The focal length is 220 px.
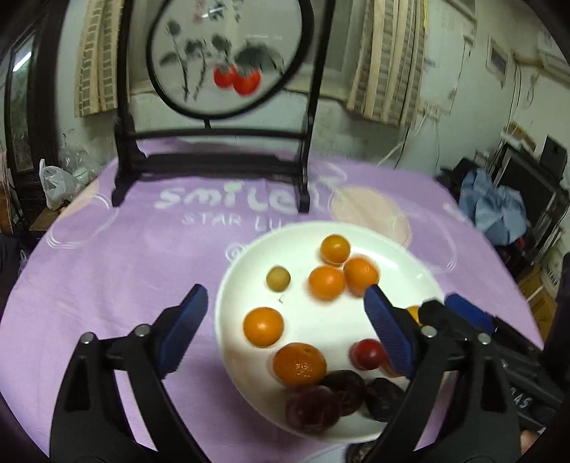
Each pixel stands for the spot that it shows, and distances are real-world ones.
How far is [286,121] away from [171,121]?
54.4cm

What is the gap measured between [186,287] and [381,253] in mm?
248

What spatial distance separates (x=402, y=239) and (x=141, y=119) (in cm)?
114.5

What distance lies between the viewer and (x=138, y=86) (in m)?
0.698

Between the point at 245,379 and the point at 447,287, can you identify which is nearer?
the point at 245,379

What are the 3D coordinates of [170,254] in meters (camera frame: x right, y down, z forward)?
(-0.143, 0.035, 0.248)

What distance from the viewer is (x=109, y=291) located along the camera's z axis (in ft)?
0.612

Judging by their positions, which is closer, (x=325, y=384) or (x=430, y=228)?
(x=325, y=384)

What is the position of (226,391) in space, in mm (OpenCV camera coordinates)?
(-50, 142, 145)

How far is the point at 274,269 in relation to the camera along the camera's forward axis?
0.735 feet

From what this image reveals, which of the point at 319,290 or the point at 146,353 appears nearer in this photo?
the point at 146,353

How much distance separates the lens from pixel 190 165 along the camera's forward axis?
1.194ft

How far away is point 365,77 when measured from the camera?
66.8 centimetres

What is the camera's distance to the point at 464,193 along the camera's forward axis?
80.7cm

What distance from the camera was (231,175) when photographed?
393 millimetres

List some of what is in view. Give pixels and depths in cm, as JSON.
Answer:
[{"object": "black framed screen", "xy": [228, 53], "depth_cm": 24.2}, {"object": "white plate", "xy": [246, 271], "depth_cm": 22.3}]

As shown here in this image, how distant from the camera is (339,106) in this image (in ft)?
2.872

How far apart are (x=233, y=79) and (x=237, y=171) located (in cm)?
16.8
